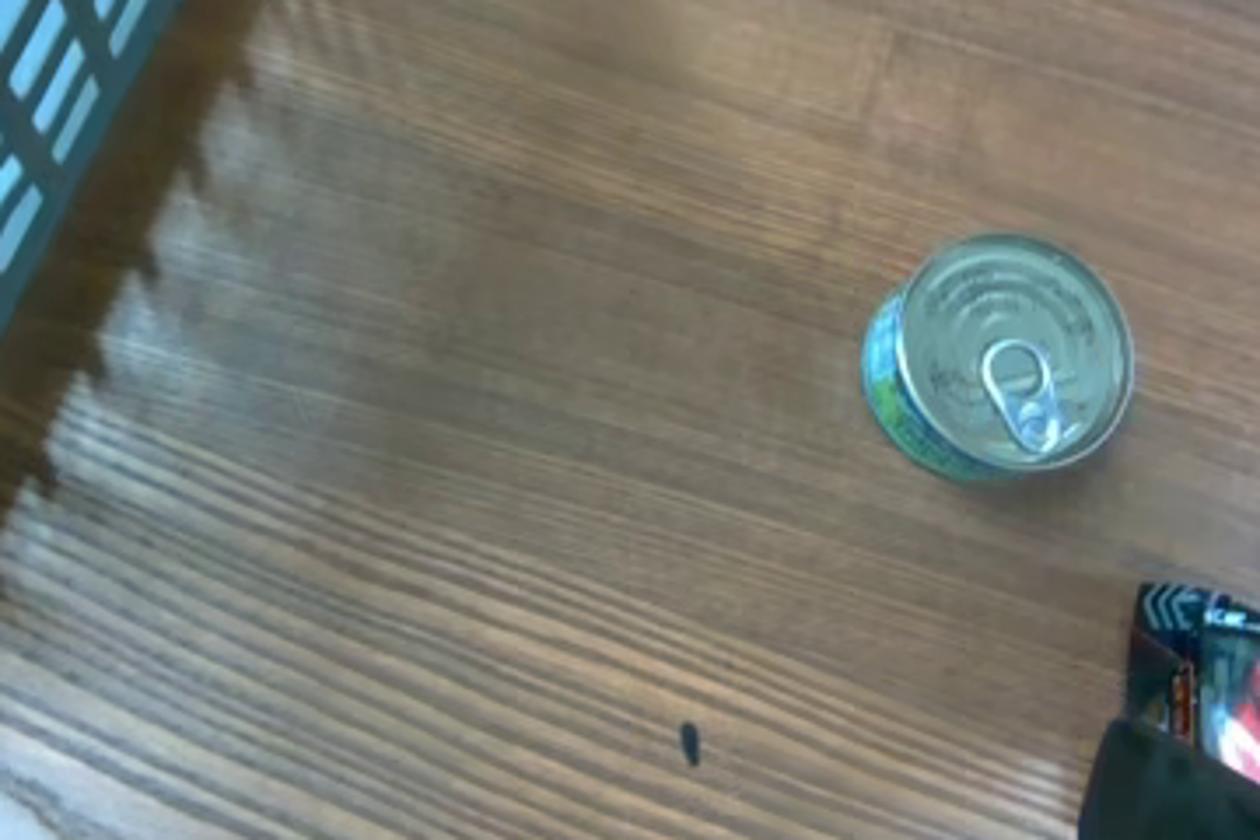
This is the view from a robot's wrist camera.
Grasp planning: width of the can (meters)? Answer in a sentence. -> It measures about 0.079 m.
